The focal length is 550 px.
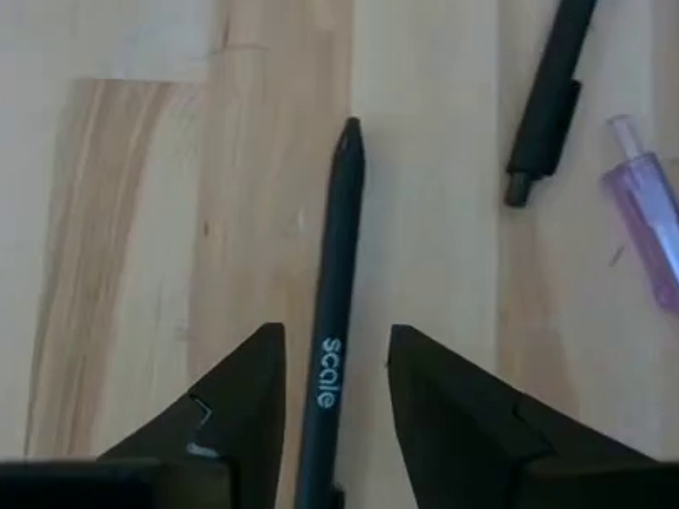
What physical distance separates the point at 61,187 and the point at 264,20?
0.08 m

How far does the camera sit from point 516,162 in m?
0.16

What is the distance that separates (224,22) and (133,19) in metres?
0.03

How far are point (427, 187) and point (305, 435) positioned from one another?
8.0cm

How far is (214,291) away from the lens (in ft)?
0.51

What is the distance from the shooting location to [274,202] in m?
0.16

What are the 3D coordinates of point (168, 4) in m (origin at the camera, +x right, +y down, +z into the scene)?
(-0.053, -0.077, 0.162)

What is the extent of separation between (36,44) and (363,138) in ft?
0.34

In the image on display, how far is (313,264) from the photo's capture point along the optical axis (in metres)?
0.16

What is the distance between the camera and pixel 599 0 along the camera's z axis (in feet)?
0.57

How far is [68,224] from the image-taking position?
153 mm

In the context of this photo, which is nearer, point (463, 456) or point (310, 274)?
point (463, 456)

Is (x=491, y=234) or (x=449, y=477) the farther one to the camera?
(x=491, y=234)

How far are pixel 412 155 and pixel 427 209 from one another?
17 millimetres

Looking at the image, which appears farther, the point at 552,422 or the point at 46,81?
the point at 46,81

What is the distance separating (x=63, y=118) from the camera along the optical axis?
156 mm

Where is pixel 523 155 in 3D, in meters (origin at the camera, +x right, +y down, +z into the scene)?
(0.053, -0.029, 0.162)

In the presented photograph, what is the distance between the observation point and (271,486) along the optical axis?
8.4 cm

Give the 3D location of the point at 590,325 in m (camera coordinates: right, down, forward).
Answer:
(0.073, 0.021, 0.166)

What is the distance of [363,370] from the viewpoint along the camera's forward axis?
0.519 ft
